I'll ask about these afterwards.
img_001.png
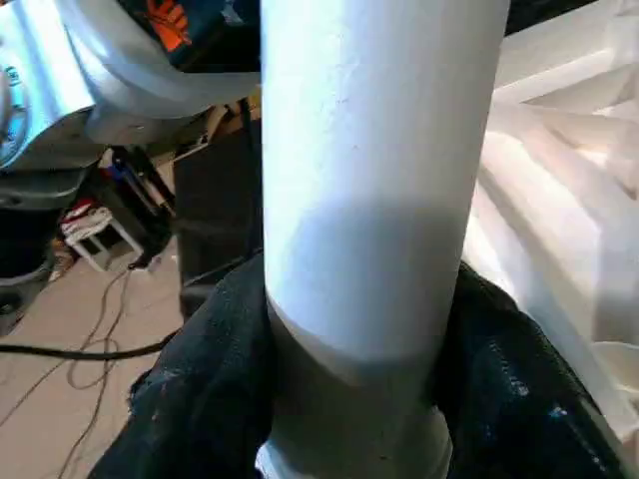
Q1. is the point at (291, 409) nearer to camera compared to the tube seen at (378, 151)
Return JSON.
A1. {"answer": false}

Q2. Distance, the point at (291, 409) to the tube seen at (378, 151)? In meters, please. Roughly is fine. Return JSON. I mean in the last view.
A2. {"answer_m": 0.06}

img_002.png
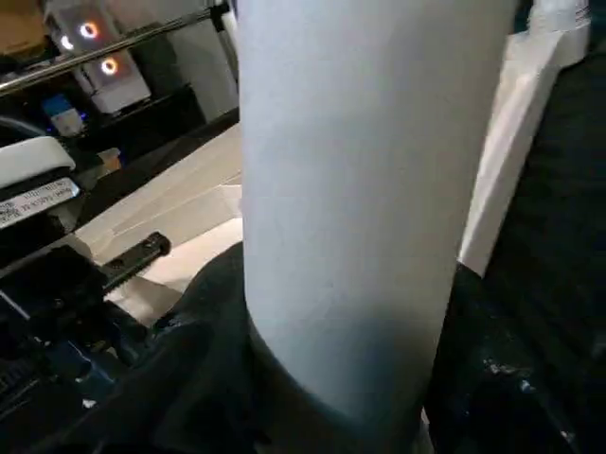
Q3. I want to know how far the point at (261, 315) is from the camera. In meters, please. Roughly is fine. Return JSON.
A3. {"answer_m": 0.06}

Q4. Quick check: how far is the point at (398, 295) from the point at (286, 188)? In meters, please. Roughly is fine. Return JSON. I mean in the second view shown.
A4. {"answer_m": 0.02}

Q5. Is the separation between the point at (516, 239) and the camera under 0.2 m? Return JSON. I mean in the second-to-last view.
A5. {"answer": false}

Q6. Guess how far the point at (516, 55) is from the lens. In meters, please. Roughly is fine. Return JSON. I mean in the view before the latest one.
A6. {"answer_m": 0.47}

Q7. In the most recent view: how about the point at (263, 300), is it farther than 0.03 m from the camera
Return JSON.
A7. {"answer": true}

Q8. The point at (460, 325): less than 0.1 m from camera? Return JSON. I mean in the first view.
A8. {"answer": true}

